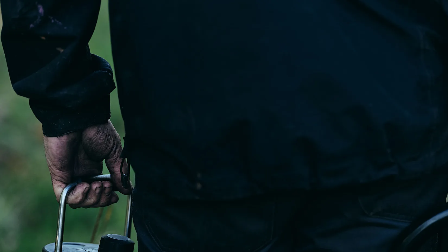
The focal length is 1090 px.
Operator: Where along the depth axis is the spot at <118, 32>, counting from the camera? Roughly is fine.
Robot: 1.2 m
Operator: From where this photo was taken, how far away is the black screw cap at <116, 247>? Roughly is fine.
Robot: 1.4 m
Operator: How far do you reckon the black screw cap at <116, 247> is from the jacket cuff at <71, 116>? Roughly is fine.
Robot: 0.2 m
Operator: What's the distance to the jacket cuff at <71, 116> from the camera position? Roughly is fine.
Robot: 1.4 m
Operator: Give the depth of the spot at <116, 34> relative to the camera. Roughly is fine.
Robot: 1.3 m
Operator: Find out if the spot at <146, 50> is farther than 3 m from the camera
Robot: no
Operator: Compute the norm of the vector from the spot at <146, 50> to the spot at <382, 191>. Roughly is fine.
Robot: 0.3 m
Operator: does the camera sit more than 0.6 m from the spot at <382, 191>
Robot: yes
